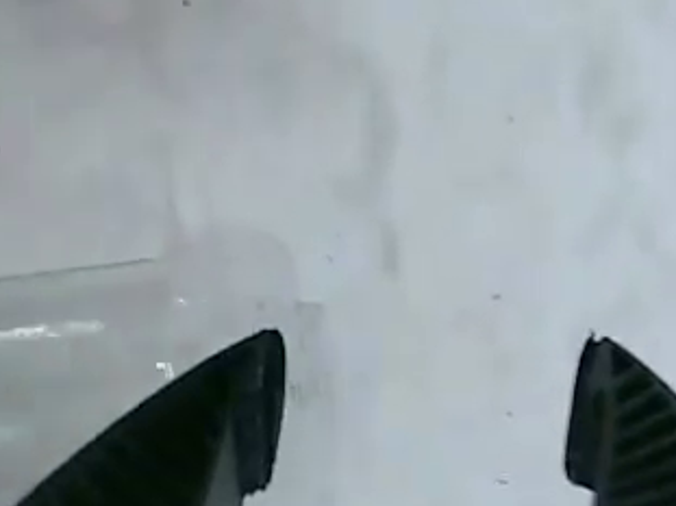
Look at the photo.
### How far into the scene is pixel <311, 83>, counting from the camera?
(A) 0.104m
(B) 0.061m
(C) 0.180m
(C) 0.180m

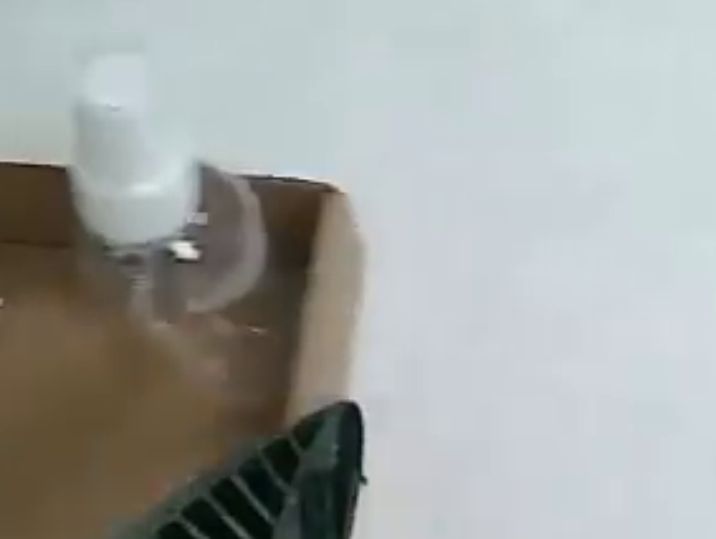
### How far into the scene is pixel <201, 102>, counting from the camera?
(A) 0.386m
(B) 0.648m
(A) 0.386m

